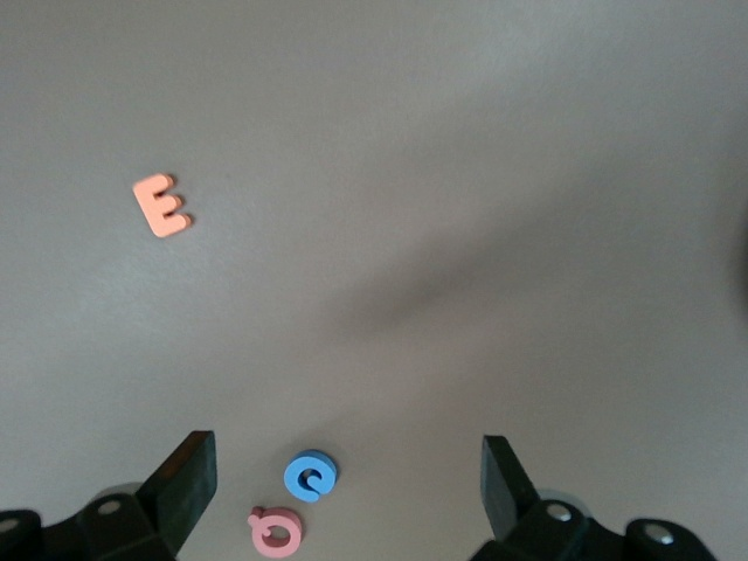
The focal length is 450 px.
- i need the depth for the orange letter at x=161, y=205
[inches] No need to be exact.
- 10 inches
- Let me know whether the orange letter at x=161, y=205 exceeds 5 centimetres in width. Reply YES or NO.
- NO
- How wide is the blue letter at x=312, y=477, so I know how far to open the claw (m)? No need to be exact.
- 0.03 metres
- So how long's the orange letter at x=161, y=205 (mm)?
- 33 millimetres
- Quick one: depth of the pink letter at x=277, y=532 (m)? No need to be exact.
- 0.30 metres
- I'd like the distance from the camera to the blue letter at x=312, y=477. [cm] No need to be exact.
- 29 centimetres
